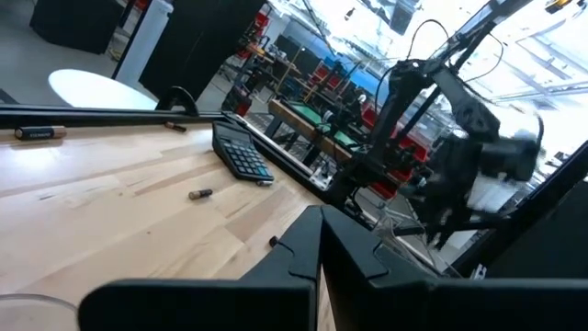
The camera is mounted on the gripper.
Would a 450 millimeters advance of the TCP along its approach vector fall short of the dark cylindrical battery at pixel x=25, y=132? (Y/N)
N.
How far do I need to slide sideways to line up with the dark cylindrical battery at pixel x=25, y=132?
31.1 centimeters to the left.
